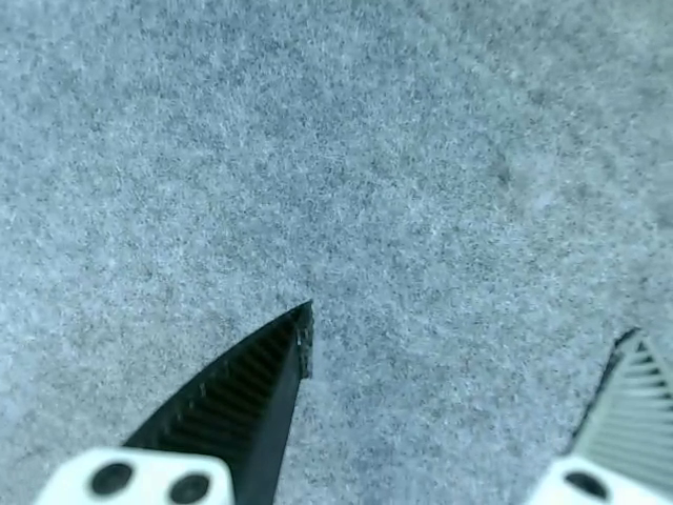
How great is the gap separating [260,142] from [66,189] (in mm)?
75

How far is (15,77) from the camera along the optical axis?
0.557 ft

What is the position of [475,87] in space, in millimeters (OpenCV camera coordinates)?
(45, -52, 151)

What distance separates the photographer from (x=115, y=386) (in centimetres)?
18.6

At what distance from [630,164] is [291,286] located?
0.12 meters

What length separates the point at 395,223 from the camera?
16.1cm

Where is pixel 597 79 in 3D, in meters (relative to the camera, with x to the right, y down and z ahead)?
(0.080, -0.053, 0.146)

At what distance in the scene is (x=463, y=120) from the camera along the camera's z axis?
0.502ft

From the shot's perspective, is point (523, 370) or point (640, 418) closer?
point (640, 418)

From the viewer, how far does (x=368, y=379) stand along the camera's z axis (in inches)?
6.79

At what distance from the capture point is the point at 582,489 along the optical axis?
6.9 centimetres

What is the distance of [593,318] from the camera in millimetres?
159

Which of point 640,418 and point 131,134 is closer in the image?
point 640,418

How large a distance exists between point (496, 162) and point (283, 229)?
7.5 centimetres

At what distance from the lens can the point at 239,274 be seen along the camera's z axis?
6.78 inches

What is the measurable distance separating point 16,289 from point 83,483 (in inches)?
5.65

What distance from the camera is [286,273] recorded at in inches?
6.68

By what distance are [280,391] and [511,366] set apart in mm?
95

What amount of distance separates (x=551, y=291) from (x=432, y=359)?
0.150ft

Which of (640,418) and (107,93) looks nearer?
(640,418)

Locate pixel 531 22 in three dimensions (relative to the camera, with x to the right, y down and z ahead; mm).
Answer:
(60, -70, 145)
